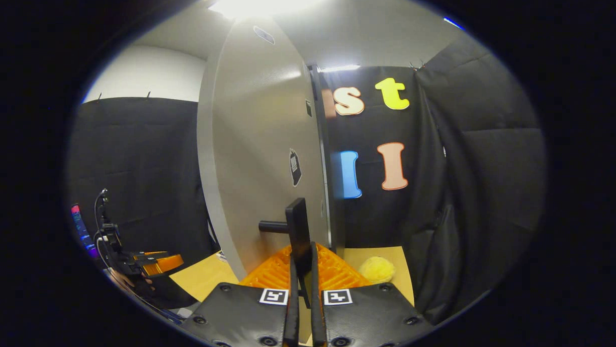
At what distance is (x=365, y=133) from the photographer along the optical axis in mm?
860

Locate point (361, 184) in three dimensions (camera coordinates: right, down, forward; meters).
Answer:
(0.302, 0.069, 0.865)

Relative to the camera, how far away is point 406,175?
81.8 centimetres

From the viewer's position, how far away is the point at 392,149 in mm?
832

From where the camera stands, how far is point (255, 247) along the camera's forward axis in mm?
109

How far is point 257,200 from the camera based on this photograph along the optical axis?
0.124 m

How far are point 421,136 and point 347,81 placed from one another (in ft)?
2.022

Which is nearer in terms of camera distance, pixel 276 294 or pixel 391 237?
pixel 276 294

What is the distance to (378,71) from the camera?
838mm

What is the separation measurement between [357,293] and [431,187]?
996 mm

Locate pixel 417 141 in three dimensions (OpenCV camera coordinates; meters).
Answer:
(0.664, -0.221, 0.796)

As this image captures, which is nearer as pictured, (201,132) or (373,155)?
(201,132)

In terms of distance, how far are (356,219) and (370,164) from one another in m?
0.364

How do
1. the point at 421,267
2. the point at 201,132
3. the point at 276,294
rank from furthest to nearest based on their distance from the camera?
the point at 421,267 > the point at 201,132 > the point at 276,294

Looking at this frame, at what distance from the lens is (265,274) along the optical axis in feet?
0.268

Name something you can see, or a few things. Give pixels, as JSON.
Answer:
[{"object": "door handle", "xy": [297, 231]}, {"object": "yellow fuzzy ball", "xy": [376, 269]}]

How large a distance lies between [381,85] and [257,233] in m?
1.146

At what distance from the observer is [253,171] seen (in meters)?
0.124
